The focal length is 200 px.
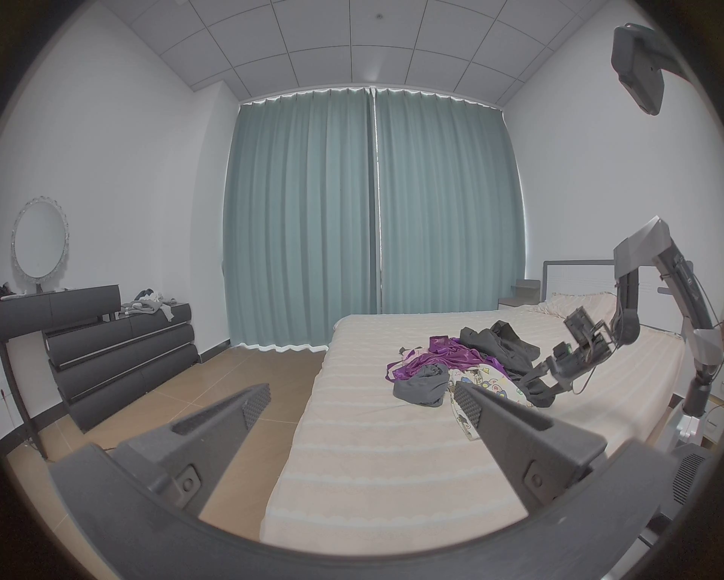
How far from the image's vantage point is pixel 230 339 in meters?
1.883

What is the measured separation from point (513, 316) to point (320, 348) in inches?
69.29

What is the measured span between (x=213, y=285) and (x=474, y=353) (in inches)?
84.75

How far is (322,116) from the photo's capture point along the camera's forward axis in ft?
5.427

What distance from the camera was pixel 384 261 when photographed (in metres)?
1.810

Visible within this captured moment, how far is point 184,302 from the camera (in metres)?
1.358

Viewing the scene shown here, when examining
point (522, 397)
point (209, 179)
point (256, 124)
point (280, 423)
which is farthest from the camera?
point (256, 124)

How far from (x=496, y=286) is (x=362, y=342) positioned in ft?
5.765

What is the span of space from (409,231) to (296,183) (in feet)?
3.981

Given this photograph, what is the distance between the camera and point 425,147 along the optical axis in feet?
5.579

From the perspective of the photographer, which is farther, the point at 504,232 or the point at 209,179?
the point at 504,232

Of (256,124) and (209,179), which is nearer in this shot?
(209,179)

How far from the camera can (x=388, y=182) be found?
5.682ft

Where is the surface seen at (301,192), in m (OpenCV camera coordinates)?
(-0.585, -0.956, 1.754)

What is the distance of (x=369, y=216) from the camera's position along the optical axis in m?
1.756

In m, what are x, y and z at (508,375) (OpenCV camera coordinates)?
(0.427, 0.247, 0.452)

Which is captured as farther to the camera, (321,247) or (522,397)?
(321,247)

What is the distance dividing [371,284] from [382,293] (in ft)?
0.445

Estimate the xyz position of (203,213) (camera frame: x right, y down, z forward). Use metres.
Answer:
(-1.474, -0.713, 1.447)

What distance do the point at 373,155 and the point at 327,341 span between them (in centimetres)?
191.5

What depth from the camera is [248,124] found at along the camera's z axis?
1.650 meters

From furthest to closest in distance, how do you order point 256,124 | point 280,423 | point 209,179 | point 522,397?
point 256,124, point 209,179, point 280,423, point 522,397

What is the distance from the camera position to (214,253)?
165.7cm
